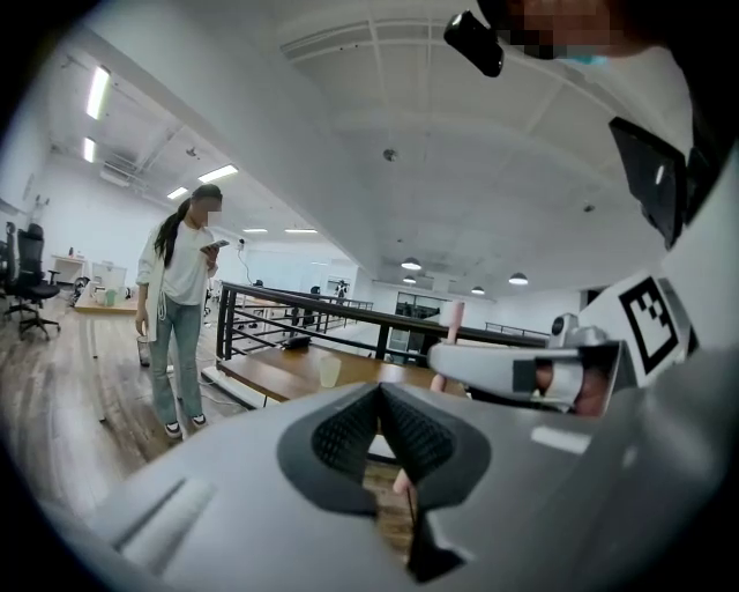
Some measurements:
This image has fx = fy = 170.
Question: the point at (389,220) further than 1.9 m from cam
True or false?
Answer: True.

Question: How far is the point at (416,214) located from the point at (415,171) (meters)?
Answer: 1.28

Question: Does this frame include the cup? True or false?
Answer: True.

